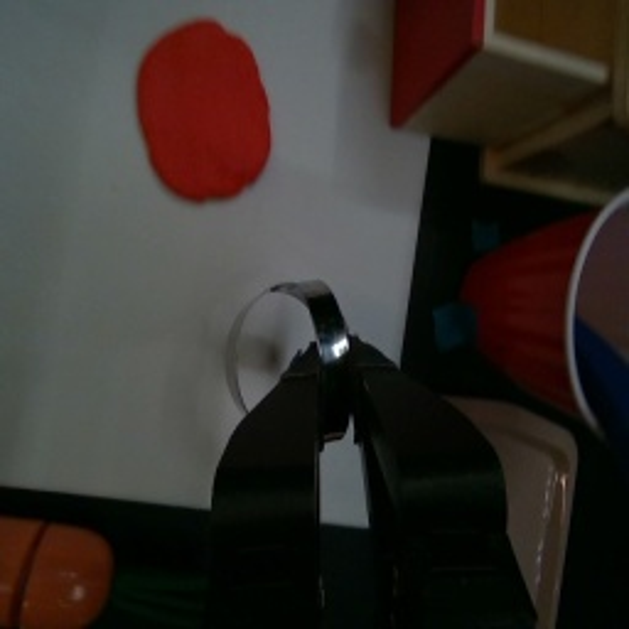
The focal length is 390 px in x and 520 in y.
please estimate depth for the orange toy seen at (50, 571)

around 19.2 cm

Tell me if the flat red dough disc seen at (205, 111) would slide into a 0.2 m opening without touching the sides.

yes

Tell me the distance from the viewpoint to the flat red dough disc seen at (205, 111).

around 21.7 cm

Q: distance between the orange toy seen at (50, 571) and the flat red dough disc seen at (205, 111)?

around 19.8 cm

